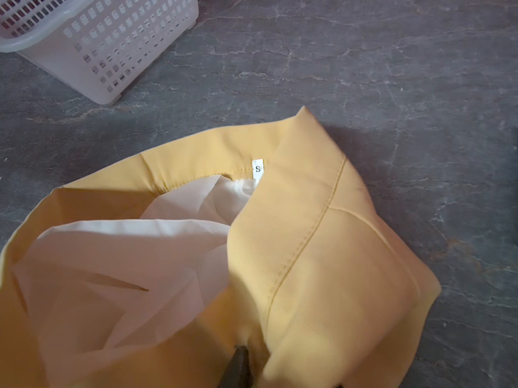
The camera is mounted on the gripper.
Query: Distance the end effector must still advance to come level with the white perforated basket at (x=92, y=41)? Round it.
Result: 26 cm.
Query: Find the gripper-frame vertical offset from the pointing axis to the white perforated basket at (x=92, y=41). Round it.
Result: Up: 13 cm.
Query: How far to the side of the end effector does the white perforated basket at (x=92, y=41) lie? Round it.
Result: Left: 20 cm.
